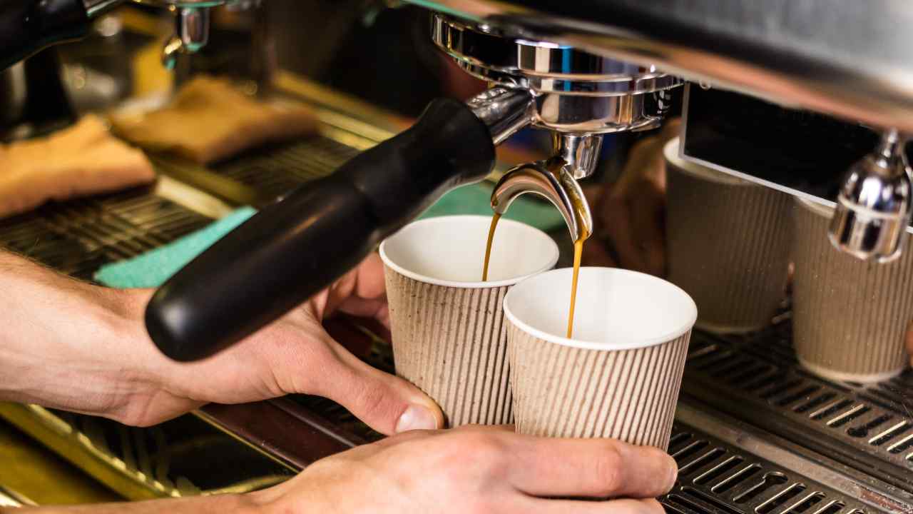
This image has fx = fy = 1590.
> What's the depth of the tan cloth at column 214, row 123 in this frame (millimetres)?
approx. 1058 millimetres
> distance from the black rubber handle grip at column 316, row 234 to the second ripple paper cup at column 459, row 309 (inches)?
approx. 4.8 inches
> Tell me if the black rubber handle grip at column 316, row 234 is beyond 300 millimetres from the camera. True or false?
true
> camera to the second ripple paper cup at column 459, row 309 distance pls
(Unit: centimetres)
approx. 65.4 centimetres
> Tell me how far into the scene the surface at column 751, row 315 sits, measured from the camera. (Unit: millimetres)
approx. 796 millimetres
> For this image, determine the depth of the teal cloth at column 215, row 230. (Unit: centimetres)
approx. 90.2 centimetres
